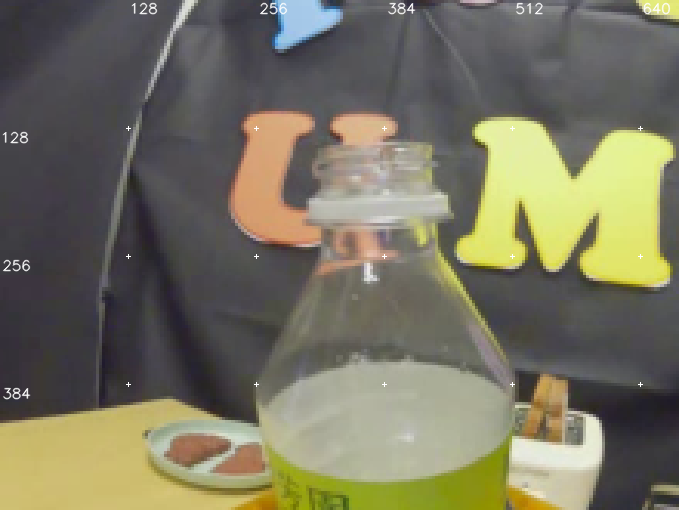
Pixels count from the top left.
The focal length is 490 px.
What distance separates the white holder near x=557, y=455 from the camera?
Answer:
0.365m
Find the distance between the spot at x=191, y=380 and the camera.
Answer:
0.906m
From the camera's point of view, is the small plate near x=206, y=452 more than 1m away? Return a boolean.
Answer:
false
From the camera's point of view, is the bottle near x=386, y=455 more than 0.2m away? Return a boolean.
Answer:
false
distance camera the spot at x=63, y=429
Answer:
0.617m
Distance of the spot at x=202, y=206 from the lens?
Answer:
0.955m
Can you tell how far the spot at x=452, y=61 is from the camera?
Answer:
0.829m
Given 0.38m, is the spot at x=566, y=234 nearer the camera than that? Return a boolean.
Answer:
false
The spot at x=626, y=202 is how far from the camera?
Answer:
0.649m
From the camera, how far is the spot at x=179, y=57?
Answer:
1.084m
